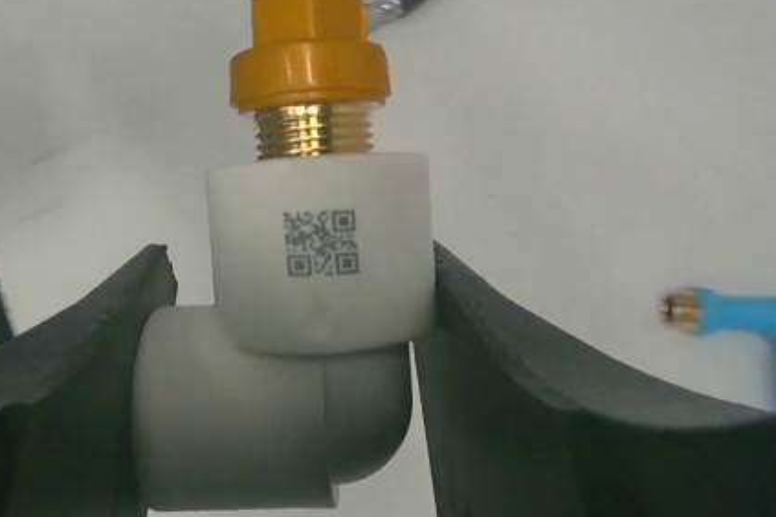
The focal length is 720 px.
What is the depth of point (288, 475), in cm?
10.6
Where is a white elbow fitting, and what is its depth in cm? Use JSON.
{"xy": [270, 389], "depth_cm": 10.7}
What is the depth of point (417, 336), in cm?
11.2
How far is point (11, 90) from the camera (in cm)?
53.4
